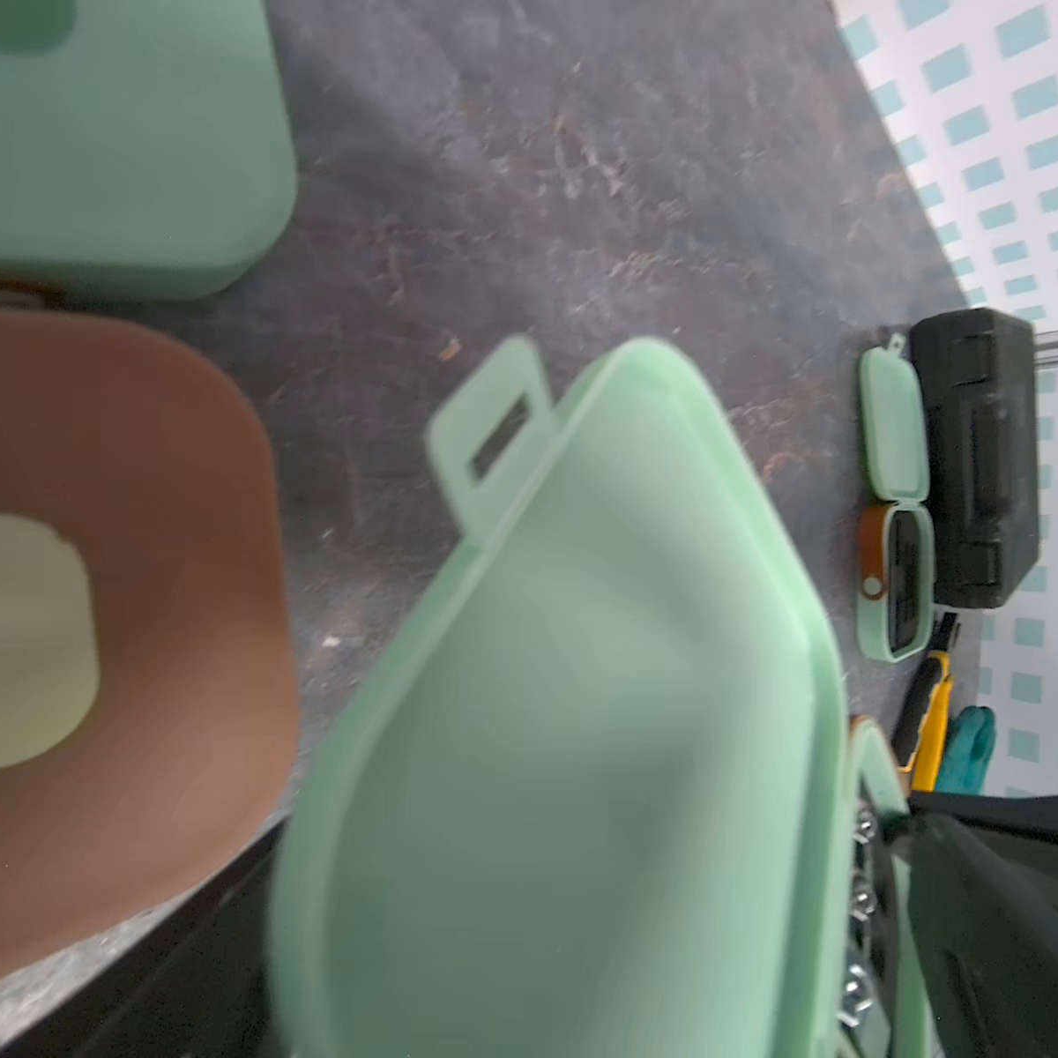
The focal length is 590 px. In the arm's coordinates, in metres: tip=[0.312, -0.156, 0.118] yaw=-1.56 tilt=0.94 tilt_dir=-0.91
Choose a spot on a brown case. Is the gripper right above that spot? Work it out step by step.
Brown case: at (36, 413)
Going straight down, the gripper lands at: (340, 719)
Offset right in the picture ≈ -0.064 m
Offset up in the picture ≈ 0.068 m
Picture right, in the arm's axes = (cos(yaw), sin(yaw)) = (cos(-1.56), sin(-1.56)) = (0.011, -1.000)
Picture up, in the arm's axes = (-sin(yaw), cos(yaw)) = (1.000, 0.011)
Move = offset right × picture right + offset up × picture up = -0.064 × (0.011, -1.000) + 0.068 × (1.000, 0.011) = (0.067, 0.065) m
Target = tip + move = (0.312, -0.156) + (0.067, 0.065) = (0.379, -0.091) m
Distance to move = √(0.067² + 0.065²) = 0.093 m
Lined up (within 0.02 m)? 0.093 ≥ 0.02, so no
